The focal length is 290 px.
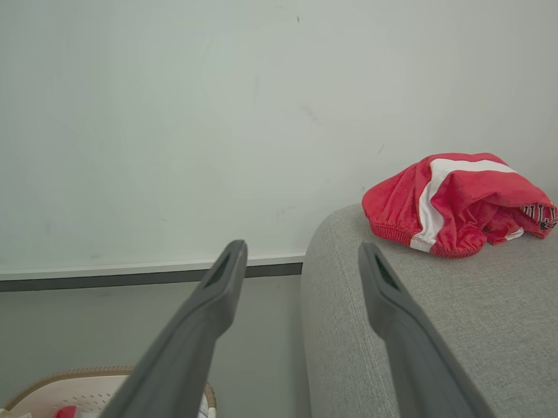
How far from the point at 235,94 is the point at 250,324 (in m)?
0.505

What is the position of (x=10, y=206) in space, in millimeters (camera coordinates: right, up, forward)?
(-632, 4, 700)

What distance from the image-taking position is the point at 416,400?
0.055 metres

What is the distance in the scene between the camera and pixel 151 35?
546 mm

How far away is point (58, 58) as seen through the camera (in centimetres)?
56.2

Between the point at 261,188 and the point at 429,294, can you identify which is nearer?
the point at 429,294

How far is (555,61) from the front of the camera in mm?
538

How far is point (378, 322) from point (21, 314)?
3.235ft

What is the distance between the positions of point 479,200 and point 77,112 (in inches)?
28.17

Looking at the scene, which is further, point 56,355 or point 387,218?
point 56,355

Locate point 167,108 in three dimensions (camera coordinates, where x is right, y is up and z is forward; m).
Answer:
(-0.222, 0.199, 0.603)

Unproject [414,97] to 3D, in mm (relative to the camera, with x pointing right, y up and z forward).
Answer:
(282, 233, 584)

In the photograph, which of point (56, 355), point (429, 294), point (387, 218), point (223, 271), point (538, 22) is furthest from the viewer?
point (56, 355)

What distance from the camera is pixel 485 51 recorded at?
0.539m

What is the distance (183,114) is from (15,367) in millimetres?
648

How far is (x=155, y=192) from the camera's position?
0.685m

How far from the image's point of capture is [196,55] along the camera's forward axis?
0.559m

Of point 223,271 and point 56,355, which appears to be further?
point 56,355

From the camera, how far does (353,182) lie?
2.205 ft

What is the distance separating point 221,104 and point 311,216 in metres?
0.323

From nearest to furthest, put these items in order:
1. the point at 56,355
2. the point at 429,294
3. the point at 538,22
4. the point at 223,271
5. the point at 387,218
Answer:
1. the point at 223,271
2. the point at 429,294
3. the point at 387,218
4. the point at 538,22
5. the point at 56,355

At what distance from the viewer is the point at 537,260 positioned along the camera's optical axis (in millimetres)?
247

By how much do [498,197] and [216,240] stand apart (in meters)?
0.627
